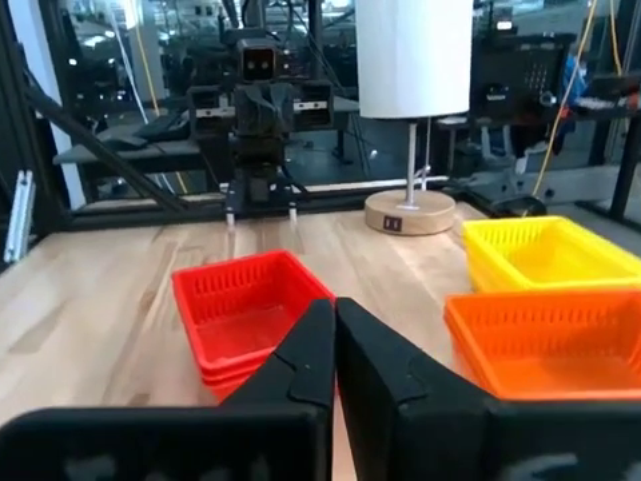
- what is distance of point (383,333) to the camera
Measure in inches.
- Depth: 3.3 inches.
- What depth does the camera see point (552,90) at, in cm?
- Roughly 245.0 centimeters.
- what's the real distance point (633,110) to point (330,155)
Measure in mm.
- Close to 2217 millimeters.
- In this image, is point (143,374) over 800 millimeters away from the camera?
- no
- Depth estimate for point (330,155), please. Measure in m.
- About 4.021 meters from the camera.
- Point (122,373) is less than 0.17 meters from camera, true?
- no
